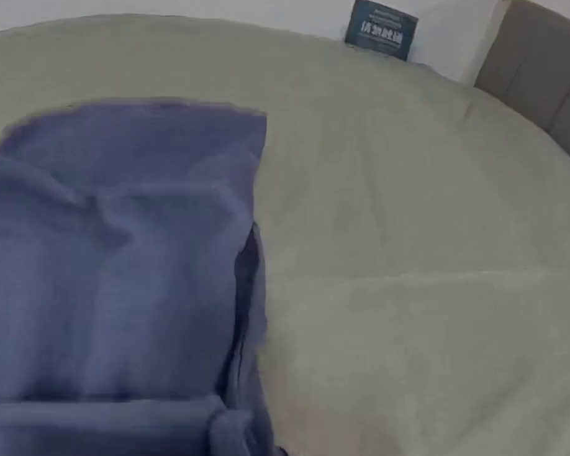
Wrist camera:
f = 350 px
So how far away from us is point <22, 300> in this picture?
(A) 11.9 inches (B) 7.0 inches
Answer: B
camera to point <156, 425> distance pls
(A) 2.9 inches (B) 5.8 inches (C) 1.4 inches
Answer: B
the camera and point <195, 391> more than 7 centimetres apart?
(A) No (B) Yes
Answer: B
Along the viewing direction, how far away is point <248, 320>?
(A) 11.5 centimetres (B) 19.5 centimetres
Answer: B
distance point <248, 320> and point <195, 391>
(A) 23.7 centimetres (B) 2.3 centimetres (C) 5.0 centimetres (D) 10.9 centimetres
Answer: C
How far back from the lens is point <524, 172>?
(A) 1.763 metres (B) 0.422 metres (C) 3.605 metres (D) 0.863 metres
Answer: B
